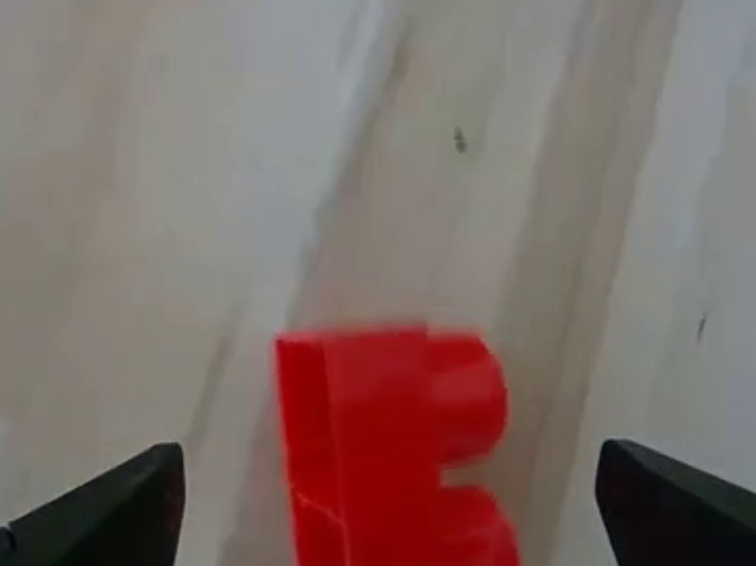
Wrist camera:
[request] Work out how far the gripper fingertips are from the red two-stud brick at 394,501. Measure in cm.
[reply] about 0.6 centimeters
